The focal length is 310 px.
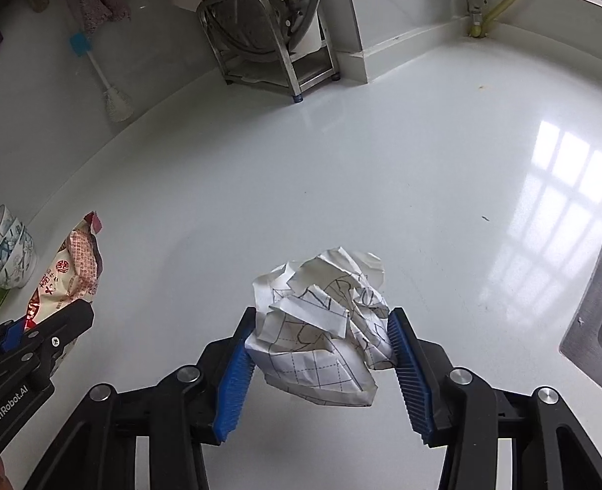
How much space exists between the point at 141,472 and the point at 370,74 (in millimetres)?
481

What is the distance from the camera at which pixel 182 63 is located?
433 mm

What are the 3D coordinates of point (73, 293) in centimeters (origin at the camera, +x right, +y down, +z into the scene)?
(-14.1, 2.9, 14.8)

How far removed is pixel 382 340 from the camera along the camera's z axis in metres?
0.096

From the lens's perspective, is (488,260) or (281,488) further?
(488,260)

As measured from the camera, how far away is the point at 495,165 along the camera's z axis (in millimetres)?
222

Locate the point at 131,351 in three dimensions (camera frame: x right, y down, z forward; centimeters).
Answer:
(-14.3, 8.8, 21.7)

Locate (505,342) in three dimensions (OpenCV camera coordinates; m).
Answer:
(0.120, 0.058, 0.145)

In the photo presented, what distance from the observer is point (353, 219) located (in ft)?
0.757

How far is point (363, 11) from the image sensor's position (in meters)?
0.300

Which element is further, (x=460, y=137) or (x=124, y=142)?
(x=124, y=142)

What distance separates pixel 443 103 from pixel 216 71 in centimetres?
39.8

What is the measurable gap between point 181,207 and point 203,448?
23.2cm

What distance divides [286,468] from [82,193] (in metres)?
0.518

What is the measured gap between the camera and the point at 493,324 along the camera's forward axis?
0.154m

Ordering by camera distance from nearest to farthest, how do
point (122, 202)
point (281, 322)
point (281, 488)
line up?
point (281, 322), point (281, 488), point (122, 202)

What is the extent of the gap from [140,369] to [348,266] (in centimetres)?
19.9

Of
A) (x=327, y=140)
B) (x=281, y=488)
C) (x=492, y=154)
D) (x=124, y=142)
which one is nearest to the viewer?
(x=281, y=488)

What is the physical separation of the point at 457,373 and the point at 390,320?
0.034 metres

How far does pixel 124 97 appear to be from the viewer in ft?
1.320

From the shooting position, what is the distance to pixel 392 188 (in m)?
0.238

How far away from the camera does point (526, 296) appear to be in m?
0.155

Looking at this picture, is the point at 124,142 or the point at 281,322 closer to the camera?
the point at 281,322
